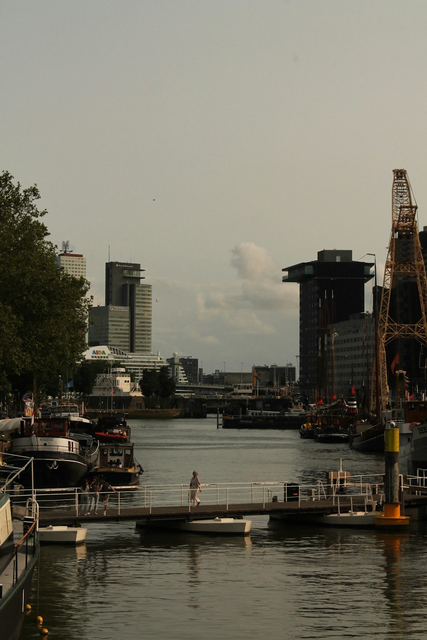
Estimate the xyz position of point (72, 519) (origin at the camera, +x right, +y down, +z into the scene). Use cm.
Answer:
(-652, 925, 4222)

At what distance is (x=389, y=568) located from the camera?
3675 centimetres

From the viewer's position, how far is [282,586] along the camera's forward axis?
33.5 meters

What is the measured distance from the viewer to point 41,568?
35.6 metres

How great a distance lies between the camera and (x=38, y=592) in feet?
98.7

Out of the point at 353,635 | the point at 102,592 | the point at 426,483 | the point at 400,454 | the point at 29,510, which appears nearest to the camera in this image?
the point at 353,635

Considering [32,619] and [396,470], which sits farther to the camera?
[396,470]

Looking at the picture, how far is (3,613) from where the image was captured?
1984 cm

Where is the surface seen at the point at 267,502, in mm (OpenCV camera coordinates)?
(2955, 10010, 49844)

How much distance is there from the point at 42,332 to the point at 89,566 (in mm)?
40523

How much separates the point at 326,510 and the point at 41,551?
52.0ft

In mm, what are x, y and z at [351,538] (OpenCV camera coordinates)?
(6714, 10616, 44281)

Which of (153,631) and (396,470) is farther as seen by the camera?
(396,470)

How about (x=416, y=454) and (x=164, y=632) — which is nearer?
(x=164, y=632)

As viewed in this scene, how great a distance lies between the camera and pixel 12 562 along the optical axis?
2359 cm

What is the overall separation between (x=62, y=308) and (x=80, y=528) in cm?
3752

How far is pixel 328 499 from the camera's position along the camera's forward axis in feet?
172

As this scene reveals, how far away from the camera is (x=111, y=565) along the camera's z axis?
1464 inches

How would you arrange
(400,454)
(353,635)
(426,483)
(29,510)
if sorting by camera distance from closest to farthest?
(353,635)
(29,510)
(426,483)
(400,454)

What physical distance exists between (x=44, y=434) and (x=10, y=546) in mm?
45177

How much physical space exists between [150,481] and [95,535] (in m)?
31.3

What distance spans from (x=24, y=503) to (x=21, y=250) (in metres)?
31.6

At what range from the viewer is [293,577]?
115 ft
